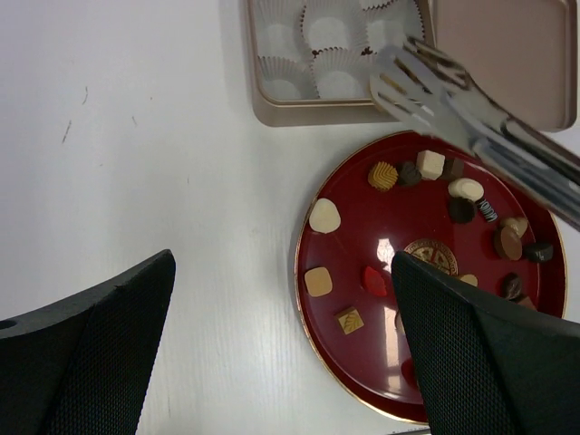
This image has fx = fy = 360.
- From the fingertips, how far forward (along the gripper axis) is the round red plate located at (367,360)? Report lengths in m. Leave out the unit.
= 0.040
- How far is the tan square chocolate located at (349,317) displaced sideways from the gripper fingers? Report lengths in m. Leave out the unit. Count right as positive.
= 0.062
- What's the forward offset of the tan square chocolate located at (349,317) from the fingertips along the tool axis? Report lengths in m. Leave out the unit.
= 0.068
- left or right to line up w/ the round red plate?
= right
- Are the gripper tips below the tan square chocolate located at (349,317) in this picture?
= no
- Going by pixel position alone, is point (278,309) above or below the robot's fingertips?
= below
